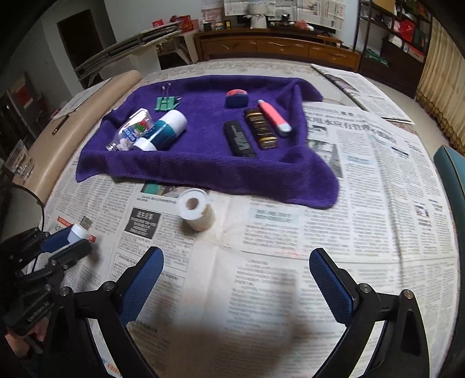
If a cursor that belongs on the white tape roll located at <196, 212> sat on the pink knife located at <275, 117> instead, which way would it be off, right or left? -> right
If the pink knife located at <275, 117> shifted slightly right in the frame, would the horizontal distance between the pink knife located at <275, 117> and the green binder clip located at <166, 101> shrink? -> no
